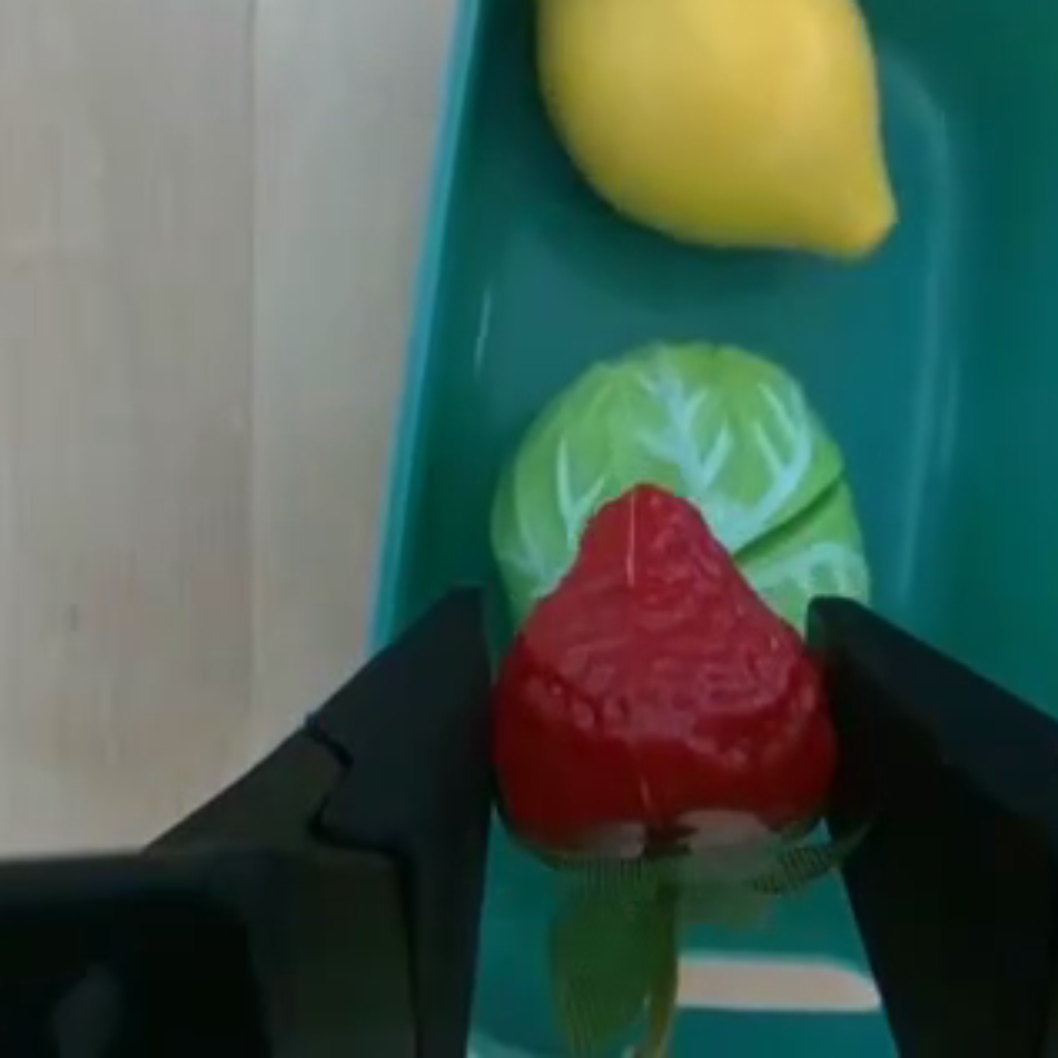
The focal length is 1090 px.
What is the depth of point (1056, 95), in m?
0.17
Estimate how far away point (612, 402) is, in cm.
13.0
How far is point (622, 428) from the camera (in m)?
0.13
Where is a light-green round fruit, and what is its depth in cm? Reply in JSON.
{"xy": [689, 458], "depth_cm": 12.5}
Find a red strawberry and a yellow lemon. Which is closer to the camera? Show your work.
Red strawberry: pixel (649, 642), depth: about 8.8 cm
Yellow lemon: pixel (709, 75), depth: about 13.3 cm
Comparison: 8.8 < 13.3
Closer to the camera: red strawberry
